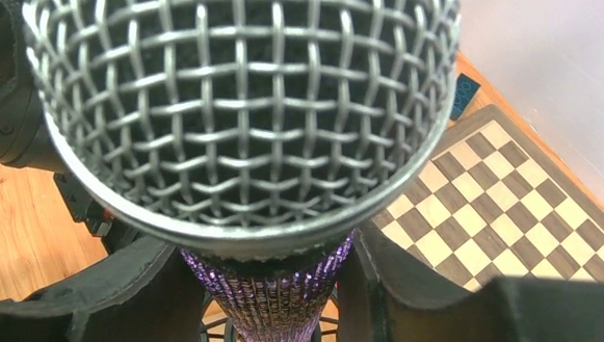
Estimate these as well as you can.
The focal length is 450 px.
Could you work out the distance between point column 159, row 221 and point column 463, row 308, in cm? About 4.2cm.
Measure the straight-line distance from point column 519, row 60 to point column 44, row 215. Measure in cm. That's roughly 59.7cm.
Camera distance of point column 159, row 221, in cm? Point column 159, row 221 sits about 6.0cm away.
What's the distance to point column 519, row 60 from the camera position, in cm? It's 59.4cm away.
How much distance separates the camera from point column 463, row 308, in cm? Maybe 3.3cm.
